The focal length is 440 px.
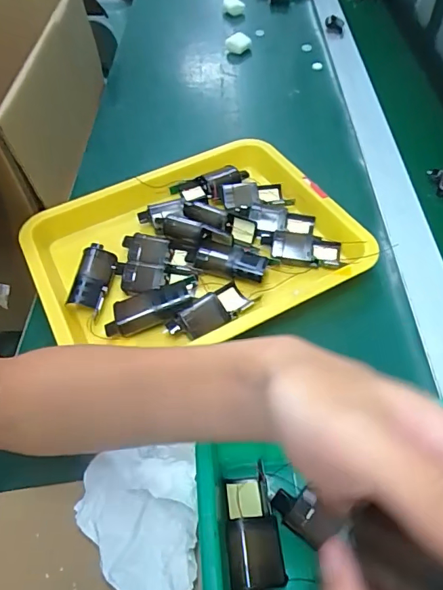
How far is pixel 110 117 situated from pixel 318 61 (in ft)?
1.247

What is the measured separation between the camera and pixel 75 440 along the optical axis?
0.295 m

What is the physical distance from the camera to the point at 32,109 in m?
0.747

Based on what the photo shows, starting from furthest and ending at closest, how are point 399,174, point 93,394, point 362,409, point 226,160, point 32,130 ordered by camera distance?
point 399,174 > point 32,130 > point 226,160 > point 93,394 > point 362,409

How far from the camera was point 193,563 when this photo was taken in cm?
29.7

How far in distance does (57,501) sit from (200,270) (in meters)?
0.253

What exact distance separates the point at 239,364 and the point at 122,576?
0.660 feet

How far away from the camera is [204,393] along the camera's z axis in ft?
0.723

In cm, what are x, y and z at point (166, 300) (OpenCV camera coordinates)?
(-5.3, 0.5, 42.8)

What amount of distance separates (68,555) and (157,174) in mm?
416

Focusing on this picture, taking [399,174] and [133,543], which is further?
[399,174]

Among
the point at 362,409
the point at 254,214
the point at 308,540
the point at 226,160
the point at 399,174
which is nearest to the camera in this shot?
the point at 362,409

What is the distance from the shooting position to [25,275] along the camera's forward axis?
59.4 centimetres

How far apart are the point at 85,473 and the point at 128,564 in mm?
76

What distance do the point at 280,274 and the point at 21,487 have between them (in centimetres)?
31.2

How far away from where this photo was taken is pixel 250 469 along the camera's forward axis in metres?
0.356

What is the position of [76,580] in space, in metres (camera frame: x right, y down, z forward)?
(-0.103, 0.203, 0.313)

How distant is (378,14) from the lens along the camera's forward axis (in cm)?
103.5

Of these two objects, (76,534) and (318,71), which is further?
(318,71)

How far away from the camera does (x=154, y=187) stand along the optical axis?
562 millimetres

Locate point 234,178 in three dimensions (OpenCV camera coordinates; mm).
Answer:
(17, -146, 556)

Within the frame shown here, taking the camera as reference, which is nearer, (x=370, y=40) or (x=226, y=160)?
(x=226, y=160)

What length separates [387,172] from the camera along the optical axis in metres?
1.016
